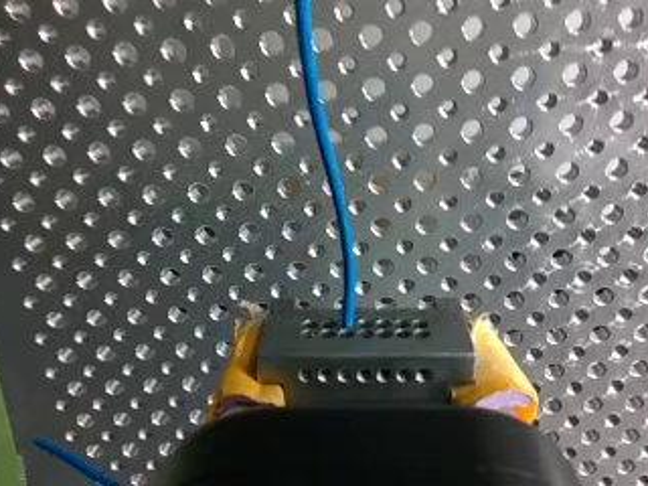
[request] Not the pixel distance, the real one: how far is the perforated table at column 580, row 203 from the connector at column 365, row 343 in inches? A rough figure will do. Spell it out.
[reply] Seven inches
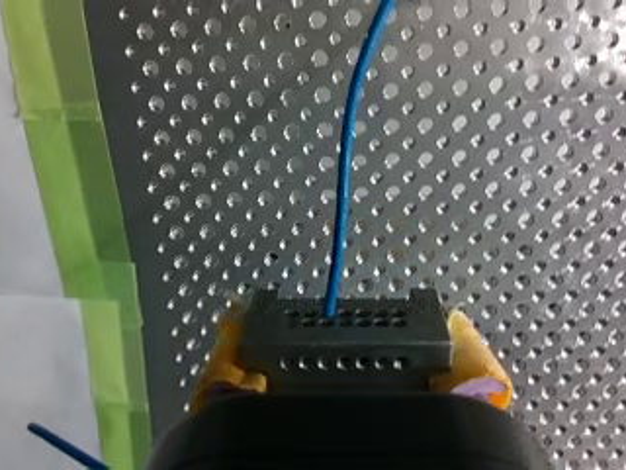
[request] Not the pixel distance, the real one: how far is the point at column 143, row 451 from the black connector at column 349, row 328 in inches? A rough figure will do. Spell it out.
[reply] Fifteen inches
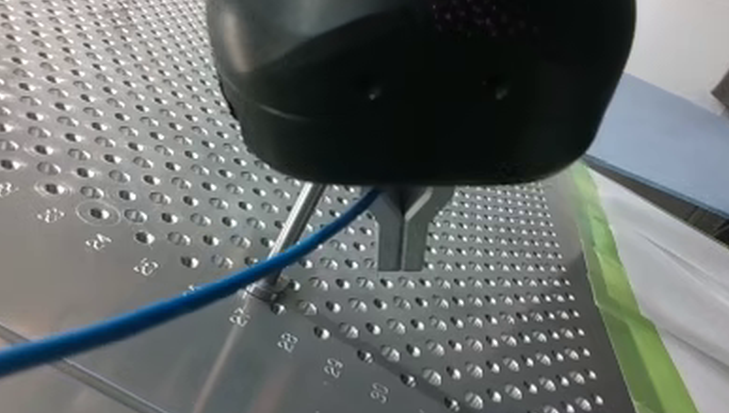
[request] Not the pixel distance, the real one: how far is the point at column 117, row 259 from the point at column 74, row 100 in inches? A rough figure will do. Spell it out.
[reply] Five inches
